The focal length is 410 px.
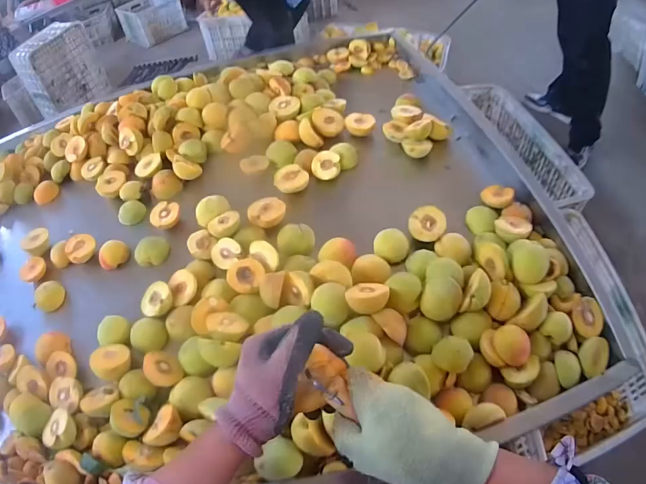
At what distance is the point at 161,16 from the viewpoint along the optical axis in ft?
7.546

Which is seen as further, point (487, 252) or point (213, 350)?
point (487, 252)

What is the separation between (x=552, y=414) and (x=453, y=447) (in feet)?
0.836

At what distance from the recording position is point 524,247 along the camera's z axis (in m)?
0.564

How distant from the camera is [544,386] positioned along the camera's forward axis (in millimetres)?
468

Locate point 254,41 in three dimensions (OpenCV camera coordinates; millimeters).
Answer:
(-248, -826, 1500)

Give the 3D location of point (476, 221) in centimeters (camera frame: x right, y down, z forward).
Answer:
(26.3, -3.5, 65.7)

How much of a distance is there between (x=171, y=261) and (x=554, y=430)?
0.841 metres

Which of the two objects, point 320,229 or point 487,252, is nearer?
point 487,252

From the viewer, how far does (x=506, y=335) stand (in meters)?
0.483

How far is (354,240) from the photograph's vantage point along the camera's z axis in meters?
0.732

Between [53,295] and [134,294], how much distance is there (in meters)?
0.152

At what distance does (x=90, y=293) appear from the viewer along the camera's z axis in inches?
25.33

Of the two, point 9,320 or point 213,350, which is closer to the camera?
point 213,350

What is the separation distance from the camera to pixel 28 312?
2.003ft

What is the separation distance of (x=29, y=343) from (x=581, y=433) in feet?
3.548

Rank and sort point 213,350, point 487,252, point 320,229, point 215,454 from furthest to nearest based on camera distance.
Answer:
1. point 320,229
2. point 487,252
3. point 213,350
4. point 215,454

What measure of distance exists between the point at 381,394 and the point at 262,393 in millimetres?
96

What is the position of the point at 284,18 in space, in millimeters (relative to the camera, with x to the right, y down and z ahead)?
(-110, -855, 1376)

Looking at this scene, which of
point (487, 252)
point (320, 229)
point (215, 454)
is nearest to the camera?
point (215, 454)

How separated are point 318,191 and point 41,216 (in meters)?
0.651

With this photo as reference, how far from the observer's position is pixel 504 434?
41.0 cm

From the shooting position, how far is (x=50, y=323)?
593mm
